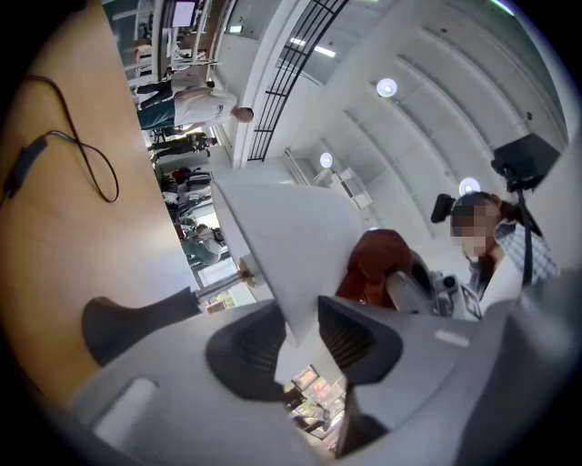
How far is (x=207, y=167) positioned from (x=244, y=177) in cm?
121.8

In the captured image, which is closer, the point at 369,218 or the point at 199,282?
the point at 199,282

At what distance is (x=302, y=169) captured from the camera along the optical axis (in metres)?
5.287

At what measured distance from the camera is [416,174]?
127.32 inches

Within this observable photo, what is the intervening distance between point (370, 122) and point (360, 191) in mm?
2561

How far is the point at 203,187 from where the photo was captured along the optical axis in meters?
3.074

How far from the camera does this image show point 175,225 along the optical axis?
6.666 ft

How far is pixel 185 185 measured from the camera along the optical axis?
2.895m

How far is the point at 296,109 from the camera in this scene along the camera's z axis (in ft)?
11.714

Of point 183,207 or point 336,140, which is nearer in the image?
point 183,207

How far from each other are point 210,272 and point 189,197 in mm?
2023

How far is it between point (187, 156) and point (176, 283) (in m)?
4.489

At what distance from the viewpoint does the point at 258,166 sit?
4.618 meters

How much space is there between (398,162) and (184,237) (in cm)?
596.0

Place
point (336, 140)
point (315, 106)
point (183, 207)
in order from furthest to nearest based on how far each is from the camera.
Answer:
point (336, 140)
point (315, 106)
point (183, 207)

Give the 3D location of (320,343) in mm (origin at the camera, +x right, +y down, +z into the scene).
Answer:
(706, 3292, 3348)

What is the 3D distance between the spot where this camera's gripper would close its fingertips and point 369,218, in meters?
5.153

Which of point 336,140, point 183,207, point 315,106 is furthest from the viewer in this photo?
point 336,140

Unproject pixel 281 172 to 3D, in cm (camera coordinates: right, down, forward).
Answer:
(-57.8, -228.8, 500.6)

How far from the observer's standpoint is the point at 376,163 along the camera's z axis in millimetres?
3953

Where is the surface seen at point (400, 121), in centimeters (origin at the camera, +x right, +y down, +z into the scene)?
(317.7, -337.9, 288.2)

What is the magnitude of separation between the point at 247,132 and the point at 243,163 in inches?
44.78

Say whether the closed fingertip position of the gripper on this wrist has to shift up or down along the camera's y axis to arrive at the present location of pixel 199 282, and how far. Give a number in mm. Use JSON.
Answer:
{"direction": "down", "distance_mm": 1253}

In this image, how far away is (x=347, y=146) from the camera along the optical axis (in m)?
4.474

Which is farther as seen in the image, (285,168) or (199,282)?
(285,168)

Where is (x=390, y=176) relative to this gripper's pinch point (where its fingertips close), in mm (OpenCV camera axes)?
(3011, -1848, 3614)

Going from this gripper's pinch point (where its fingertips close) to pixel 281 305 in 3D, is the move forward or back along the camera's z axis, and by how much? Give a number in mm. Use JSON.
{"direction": "back", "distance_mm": 35}
